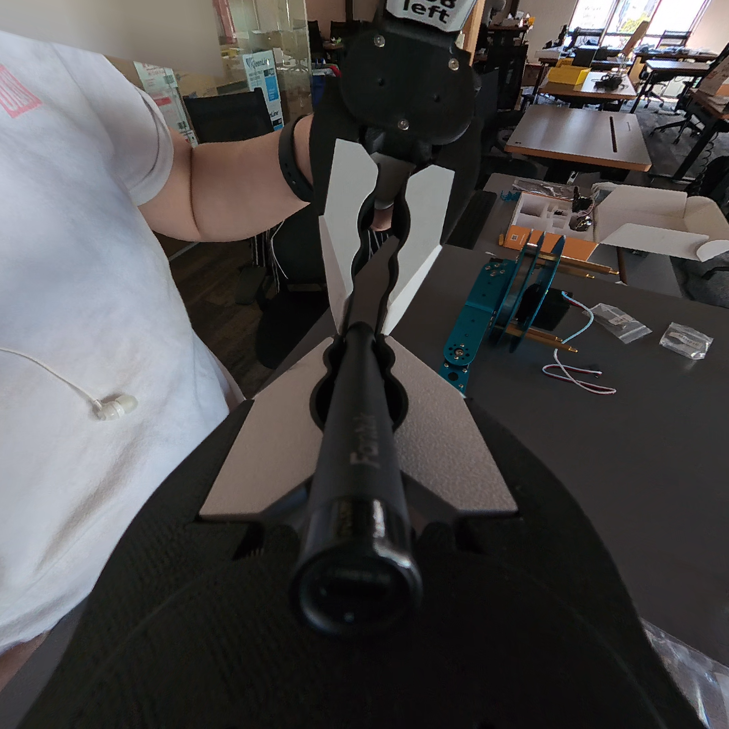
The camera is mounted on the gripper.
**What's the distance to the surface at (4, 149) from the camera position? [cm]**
16.2 centimetres

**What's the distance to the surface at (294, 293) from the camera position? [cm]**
138.3 centimetres

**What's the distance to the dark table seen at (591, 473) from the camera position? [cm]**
25.5 centimetres

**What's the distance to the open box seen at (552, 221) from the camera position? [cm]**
117.1 centimetres

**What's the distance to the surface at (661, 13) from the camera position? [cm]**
464.9 centimetres

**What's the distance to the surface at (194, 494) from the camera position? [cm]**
6.7 centimetres

